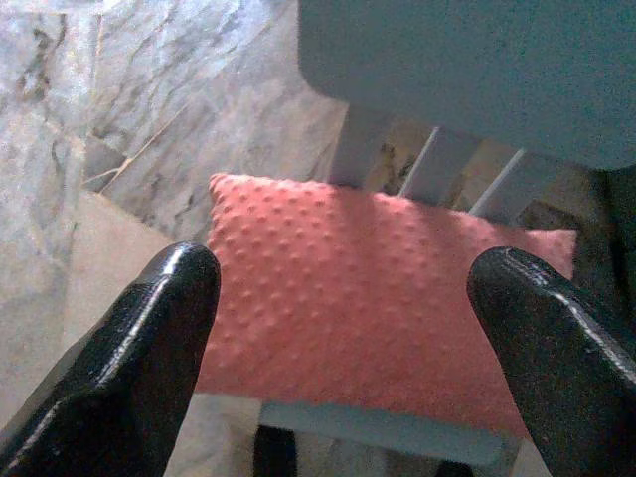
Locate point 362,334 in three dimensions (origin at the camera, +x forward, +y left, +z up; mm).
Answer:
(380, -36, -89)

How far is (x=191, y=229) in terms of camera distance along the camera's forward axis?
2.531 feet

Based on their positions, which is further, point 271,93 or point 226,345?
point 271,93

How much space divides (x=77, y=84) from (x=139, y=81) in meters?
0.125

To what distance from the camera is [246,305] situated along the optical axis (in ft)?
1.278

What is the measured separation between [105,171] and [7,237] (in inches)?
7.90

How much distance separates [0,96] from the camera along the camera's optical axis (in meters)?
0.821

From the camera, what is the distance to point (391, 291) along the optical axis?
1.282ft

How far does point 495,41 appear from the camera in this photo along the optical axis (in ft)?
0.991

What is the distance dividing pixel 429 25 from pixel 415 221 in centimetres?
19.1

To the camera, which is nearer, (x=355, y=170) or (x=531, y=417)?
(x=531, y=417)

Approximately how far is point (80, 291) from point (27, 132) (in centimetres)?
35.7

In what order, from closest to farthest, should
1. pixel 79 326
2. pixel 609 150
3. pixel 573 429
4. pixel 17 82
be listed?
pixel 573 429, pixel 609 150, pixel 79 326, pixel 17 82

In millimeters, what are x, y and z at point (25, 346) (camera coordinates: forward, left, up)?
(659, 485, -174)

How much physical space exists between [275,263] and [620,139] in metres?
0.328

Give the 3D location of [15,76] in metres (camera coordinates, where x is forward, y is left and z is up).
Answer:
(0.844, 0.641, 0.339)

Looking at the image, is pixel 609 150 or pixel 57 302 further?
pixel 57 302

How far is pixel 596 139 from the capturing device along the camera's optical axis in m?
0.360

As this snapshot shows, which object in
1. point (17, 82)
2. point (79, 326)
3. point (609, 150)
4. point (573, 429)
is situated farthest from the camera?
point (17, 82)

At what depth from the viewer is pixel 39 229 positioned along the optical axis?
2.404 feet

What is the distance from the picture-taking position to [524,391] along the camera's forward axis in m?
0.082

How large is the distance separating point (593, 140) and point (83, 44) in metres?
0.999

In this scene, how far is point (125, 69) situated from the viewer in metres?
0.887
